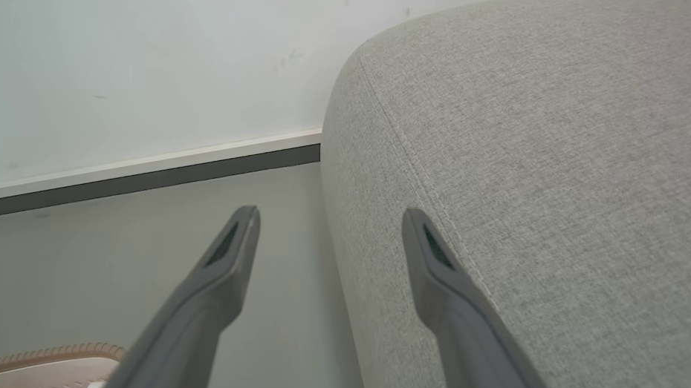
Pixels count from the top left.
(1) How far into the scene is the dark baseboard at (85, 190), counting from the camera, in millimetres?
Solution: ~638 millimetres.
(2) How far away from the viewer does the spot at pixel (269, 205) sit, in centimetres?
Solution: ~62.9 centimetres.
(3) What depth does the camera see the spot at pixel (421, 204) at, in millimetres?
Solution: ~185 millimetres.
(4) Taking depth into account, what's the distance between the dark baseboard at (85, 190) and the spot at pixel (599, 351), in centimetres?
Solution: ~76.3 centimetres.
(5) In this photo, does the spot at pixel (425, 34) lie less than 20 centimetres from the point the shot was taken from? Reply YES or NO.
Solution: NO.
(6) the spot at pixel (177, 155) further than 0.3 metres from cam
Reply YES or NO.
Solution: YES.
